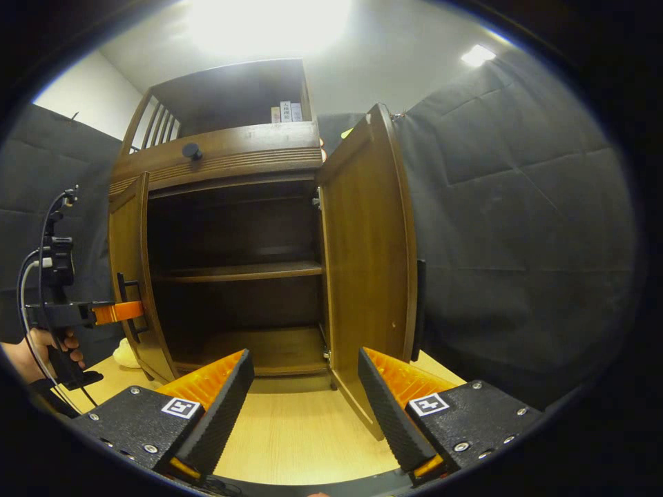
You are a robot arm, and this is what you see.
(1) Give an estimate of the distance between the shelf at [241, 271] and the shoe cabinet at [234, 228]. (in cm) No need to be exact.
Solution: 35 centimetres
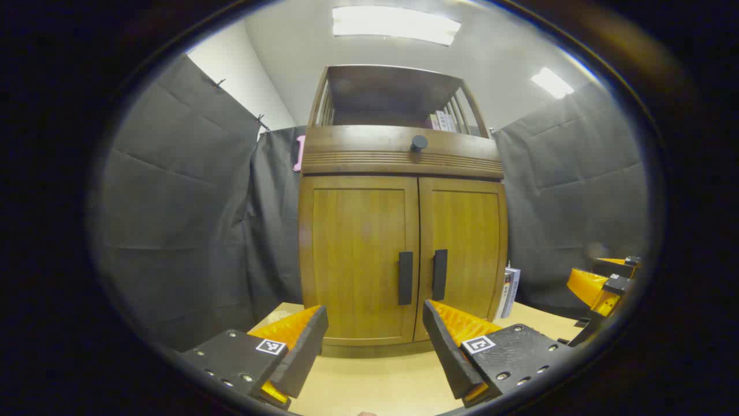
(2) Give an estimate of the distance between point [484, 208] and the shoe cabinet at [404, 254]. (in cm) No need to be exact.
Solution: 23 centimetres
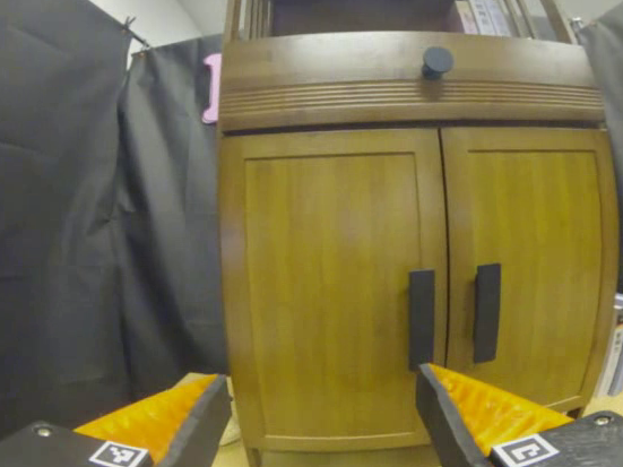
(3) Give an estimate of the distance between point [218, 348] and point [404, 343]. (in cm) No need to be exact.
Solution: 82 centimetres
